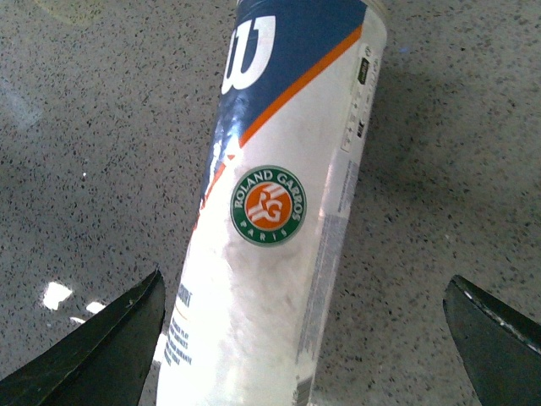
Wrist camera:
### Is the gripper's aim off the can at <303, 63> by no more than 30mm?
No.

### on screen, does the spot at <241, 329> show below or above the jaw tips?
Below.

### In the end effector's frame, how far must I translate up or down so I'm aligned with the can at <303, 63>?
Up: 53mm.

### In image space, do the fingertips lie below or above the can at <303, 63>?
Below.

